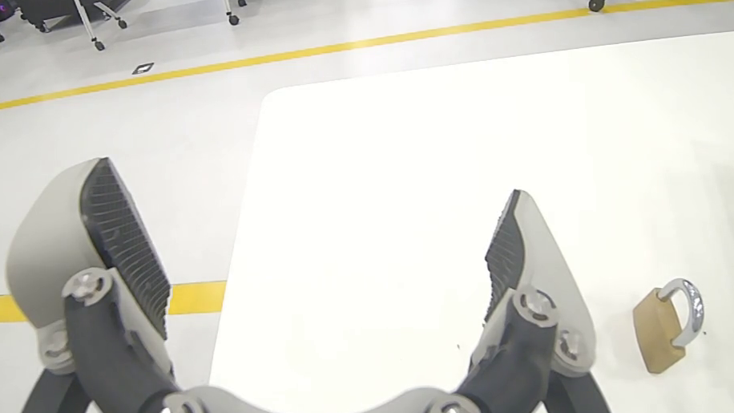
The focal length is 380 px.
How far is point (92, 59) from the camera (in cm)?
268.0
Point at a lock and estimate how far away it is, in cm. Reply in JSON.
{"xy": [662, 339], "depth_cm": 22.6}
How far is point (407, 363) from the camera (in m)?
0.27
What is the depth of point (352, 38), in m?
2.18
